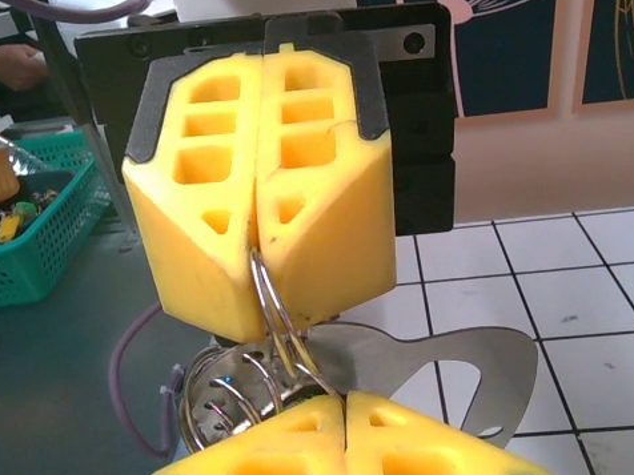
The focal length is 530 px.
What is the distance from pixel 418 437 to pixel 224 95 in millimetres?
81

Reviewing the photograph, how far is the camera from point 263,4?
0.502ft

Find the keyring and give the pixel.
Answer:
(281, 334)

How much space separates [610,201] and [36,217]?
734 millimetres

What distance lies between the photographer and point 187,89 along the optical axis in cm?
11.1

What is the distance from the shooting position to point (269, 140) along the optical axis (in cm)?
9.8

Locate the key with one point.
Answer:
[414,346]

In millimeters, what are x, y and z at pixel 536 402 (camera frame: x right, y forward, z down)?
(186, 440, 140)

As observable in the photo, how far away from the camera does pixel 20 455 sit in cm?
48.2

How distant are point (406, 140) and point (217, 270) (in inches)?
3.39

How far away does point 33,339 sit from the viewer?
0.61 meters

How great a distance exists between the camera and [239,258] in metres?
0.08

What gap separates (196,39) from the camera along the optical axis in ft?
0.45

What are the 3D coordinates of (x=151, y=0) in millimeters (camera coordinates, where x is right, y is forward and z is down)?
(-104, 330, -149)

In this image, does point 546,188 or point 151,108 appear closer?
point 151,108

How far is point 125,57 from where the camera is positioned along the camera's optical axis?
0.14m

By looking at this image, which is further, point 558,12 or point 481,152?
point 481,152

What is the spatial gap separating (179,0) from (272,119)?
7.4cm

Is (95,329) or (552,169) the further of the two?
(552,169)
